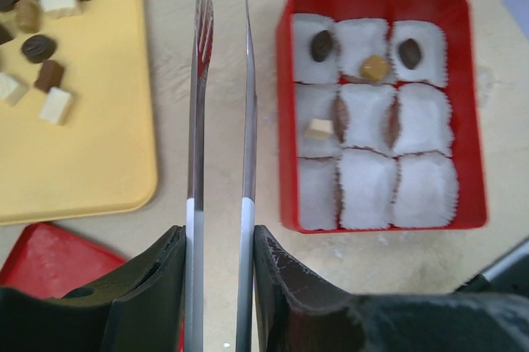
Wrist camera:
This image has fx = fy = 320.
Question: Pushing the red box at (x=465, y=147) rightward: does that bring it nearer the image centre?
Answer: no

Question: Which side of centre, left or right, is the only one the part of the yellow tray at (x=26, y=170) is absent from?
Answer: right

